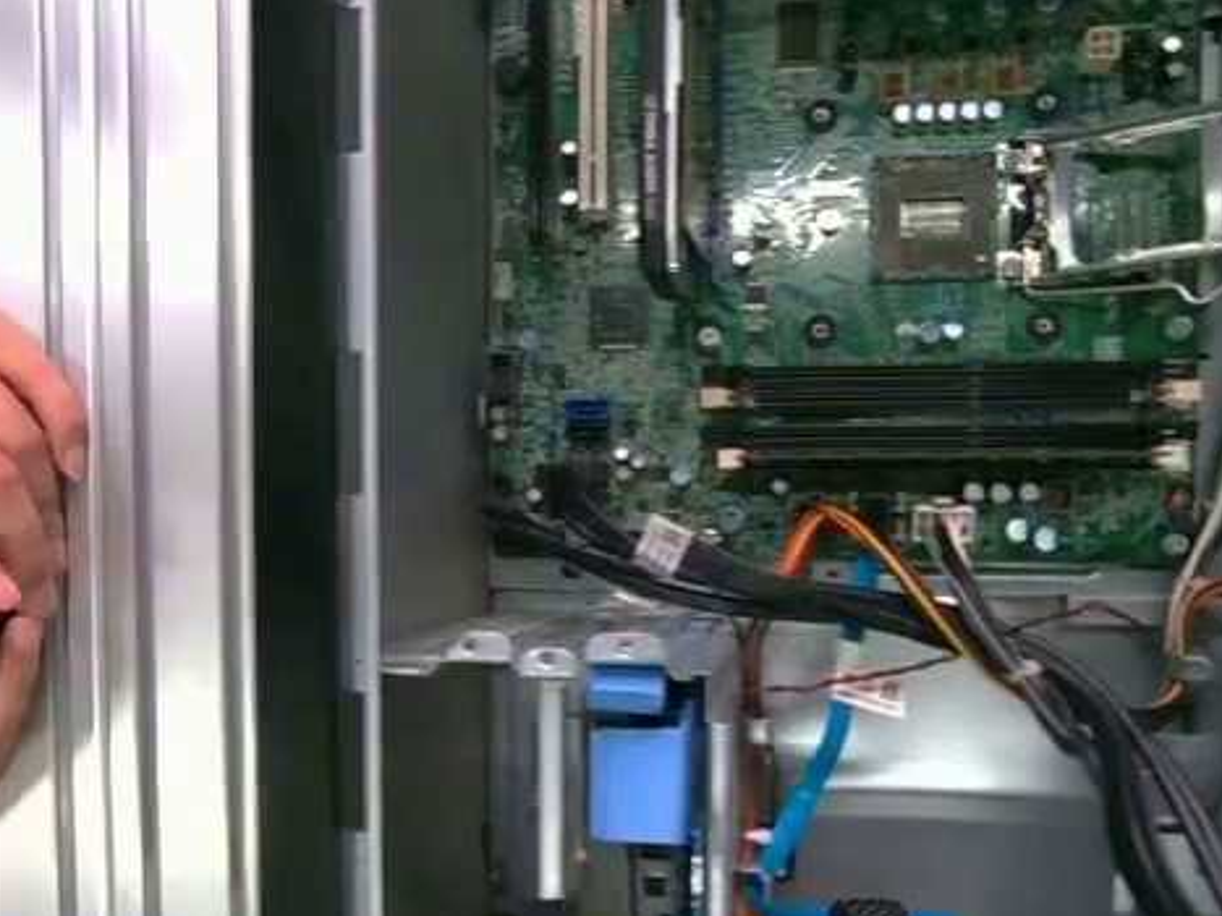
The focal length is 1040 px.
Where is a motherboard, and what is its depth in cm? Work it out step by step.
Pixel: (849, 187)
Opposite edges: (492, 221), (1198, 238)
Apparent size = sqrt((1198 - 492)**2 + (238 - 221)**2) = 706 px
True size ~ 23.9 cm
Depth = focal length * true size / apparent size = 1040 * 23.9 / 706 = 35.2 cm
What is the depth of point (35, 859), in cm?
44.3
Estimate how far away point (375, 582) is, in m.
0.233
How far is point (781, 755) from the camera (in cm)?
38.6
